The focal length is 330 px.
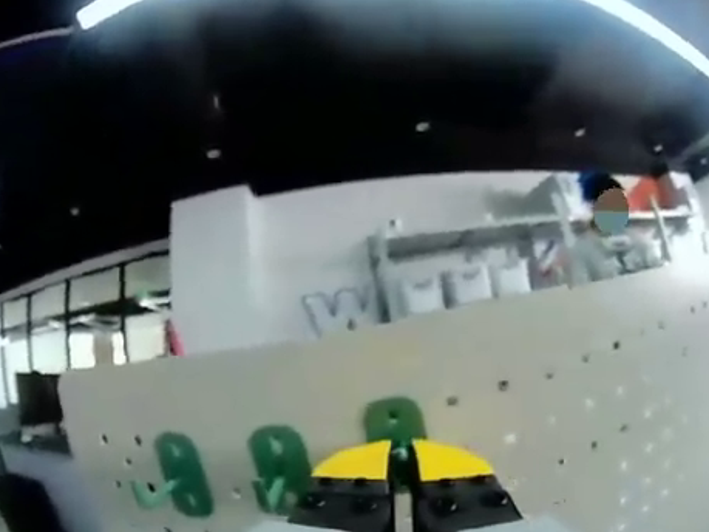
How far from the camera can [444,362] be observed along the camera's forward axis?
133 mm

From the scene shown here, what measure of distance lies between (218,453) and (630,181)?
4.454 metres

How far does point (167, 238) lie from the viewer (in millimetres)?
3000

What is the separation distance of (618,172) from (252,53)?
3.895 meters

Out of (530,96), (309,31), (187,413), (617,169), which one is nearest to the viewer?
(187,413)

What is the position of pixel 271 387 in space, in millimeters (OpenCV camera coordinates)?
(-36, 50, 129)

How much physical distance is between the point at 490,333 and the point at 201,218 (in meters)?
2.848

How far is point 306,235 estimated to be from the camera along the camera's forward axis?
2.705 meters

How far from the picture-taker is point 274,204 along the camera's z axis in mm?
2794

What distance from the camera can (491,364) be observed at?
0.435 ft

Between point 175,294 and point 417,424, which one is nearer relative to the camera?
point 417,424

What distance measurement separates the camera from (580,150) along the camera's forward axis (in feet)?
8.425

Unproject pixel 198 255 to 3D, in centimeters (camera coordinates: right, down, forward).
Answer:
(-128.7, -9.8, 249.3)

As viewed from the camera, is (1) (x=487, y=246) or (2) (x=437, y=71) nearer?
(2) (x=437, y=71)

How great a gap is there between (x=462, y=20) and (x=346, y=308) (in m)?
2.212

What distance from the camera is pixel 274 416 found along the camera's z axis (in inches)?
4.95

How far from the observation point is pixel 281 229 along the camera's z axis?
273.3 centimetres

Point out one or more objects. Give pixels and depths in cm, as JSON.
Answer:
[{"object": "green hook", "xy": [394, 422], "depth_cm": 12.5}, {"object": "white pegboard", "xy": [623, 390], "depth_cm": 12.8}]
